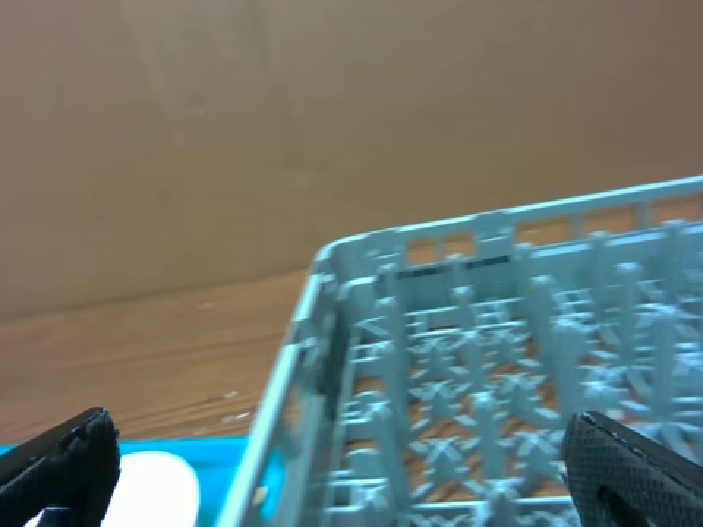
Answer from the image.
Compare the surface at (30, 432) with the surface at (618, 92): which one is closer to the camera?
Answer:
the surface at (30, 432)
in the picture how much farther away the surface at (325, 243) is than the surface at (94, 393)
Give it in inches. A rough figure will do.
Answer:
6 inches
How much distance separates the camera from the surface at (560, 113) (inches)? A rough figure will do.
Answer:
21 inches
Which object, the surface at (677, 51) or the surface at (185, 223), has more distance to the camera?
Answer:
the surface at (185, 223)
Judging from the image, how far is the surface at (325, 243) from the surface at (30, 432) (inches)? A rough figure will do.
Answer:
15 inches
